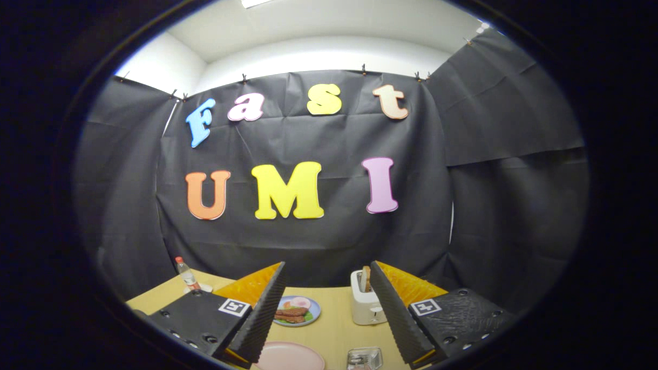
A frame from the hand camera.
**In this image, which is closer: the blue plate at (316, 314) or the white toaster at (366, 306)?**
white toaster

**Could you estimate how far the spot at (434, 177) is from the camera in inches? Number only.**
30.9

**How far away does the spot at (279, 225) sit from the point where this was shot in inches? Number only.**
31.2

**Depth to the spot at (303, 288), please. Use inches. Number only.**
25.6

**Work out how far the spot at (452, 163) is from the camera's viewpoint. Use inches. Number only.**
29.2

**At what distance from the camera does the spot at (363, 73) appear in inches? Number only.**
36.9

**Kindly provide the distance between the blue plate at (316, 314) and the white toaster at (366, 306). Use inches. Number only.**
9.0

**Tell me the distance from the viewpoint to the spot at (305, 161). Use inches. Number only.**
33.4

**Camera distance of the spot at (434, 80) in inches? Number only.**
29.5

